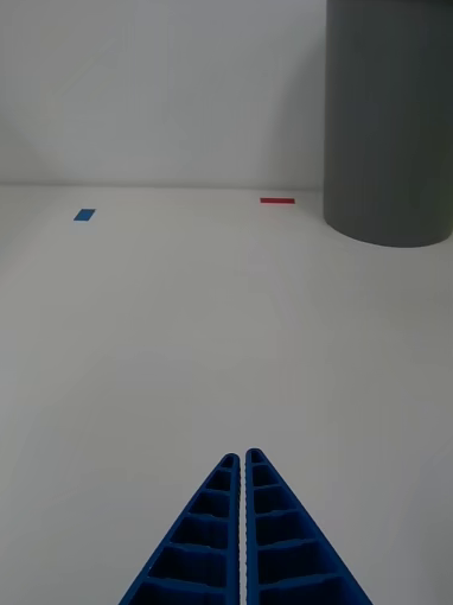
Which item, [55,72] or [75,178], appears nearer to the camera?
[55,72]

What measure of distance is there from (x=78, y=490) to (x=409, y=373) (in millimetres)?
233

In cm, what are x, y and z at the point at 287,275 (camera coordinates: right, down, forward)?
(6.0, -2.5, 45.4)

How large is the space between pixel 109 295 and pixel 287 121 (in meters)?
0.343

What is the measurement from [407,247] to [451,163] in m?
0.096

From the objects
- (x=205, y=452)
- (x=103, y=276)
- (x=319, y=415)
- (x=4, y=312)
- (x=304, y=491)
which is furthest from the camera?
(x=103, y=276)

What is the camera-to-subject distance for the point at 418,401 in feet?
0.991

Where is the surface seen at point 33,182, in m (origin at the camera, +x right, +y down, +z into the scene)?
(-0.269, -0.168, 0.675)

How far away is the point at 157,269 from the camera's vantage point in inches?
18.35

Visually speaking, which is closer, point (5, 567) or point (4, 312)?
point (5, 567)

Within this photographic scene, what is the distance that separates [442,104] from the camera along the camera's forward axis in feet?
1.373

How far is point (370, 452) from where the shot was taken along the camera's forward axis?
26.4cm

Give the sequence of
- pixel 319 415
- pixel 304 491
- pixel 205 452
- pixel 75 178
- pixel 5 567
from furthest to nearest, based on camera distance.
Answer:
pixel 75 178 → pixel 319 415 → pixel 205 452 → pixel 304 491 → pixel 5 567

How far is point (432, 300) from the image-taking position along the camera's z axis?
415 mm

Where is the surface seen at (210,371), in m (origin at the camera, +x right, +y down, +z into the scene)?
(-0.011, 0.050, 0.332)

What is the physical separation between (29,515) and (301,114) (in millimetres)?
543

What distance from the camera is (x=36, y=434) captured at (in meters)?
0.281

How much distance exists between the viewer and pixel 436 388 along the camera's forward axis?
313mm

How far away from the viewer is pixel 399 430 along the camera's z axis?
27.9 cm

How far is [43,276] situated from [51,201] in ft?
0.675

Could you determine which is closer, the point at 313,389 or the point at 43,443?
the point at 43,443

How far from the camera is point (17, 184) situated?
678 mm

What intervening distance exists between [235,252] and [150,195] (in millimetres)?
203
